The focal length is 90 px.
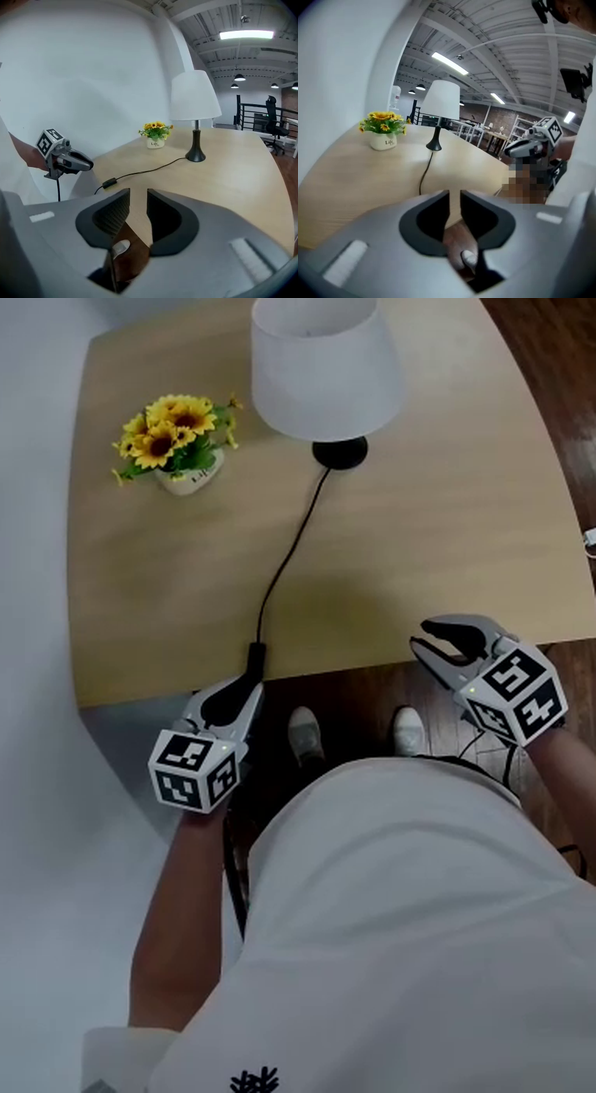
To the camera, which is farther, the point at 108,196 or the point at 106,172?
the point at 106,172

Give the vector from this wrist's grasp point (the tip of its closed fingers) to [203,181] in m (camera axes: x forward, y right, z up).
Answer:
(0.168, 0.209, -0.063)

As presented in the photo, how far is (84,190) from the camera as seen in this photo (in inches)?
22.60

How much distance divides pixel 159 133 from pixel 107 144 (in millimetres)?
434

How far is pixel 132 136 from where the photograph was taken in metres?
0.831

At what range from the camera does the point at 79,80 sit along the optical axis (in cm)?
41.8

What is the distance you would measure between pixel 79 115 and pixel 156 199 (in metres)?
0.697

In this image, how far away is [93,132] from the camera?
22.72 inches

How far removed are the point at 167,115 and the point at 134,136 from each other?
0.635 m

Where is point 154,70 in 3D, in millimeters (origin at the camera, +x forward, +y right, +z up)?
(887, 88, 981)

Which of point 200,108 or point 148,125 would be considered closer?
point 200,108

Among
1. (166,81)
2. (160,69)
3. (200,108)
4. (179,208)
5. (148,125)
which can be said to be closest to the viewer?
(179,208)

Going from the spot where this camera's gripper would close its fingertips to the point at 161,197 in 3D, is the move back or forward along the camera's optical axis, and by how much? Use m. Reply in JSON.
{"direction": "back", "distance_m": 0.024}

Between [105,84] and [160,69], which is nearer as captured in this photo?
[105,84]

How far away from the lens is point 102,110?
0.593m

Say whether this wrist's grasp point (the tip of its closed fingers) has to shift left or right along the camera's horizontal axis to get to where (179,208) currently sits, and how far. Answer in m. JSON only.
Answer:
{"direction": "right", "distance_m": 0.043}

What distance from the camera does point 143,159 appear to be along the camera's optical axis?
49.2 cm

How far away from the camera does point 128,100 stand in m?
0.732

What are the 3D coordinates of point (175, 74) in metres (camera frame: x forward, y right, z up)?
(1.020, 0.402, 1.069)

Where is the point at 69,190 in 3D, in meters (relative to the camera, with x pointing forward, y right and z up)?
(0.491, -0.600, -0.324)

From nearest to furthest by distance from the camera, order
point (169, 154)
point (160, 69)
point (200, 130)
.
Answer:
point (200, 130)
point (169, 154)
point (160, 69)

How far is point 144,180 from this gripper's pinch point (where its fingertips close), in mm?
243

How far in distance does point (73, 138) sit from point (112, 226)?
0.656 m

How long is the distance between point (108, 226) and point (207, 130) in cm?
91.9

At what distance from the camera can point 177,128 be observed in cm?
93.7

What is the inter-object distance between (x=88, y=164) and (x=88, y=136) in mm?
424

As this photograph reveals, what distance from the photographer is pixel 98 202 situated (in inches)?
2.62
